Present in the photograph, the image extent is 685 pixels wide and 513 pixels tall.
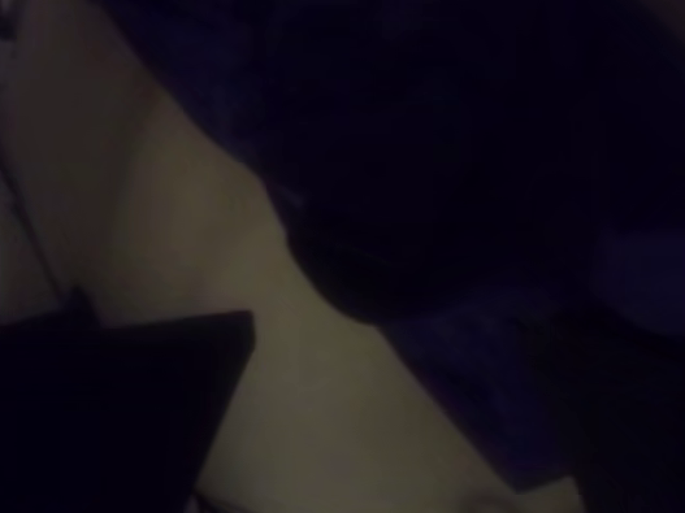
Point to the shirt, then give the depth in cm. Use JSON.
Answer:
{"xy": [495, 148], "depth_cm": 13.7}

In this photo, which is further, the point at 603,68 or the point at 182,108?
the point at 182,108

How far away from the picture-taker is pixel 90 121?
286mm

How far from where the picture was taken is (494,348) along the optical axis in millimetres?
148

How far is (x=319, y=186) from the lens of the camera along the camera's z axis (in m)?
0.169

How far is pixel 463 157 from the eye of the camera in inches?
5.61

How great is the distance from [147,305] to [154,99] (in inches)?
5.28

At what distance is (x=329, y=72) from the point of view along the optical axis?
0.159m

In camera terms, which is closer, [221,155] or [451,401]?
[451,401]

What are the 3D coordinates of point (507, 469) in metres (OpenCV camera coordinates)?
(0.065, 0.090, 0.160)

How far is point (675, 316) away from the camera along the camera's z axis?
0.115 metres

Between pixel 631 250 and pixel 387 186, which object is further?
pixel 387 186

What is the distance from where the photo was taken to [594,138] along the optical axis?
12.1 centimetres

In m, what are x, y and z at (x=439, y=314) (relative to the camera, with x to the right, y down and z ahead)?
(0.035, 0.022, 0.159)

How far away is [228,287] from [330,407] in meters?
0.083

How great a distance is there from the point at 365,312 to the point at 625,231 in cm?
10.2

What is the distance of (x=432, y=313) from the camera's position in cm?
16.0
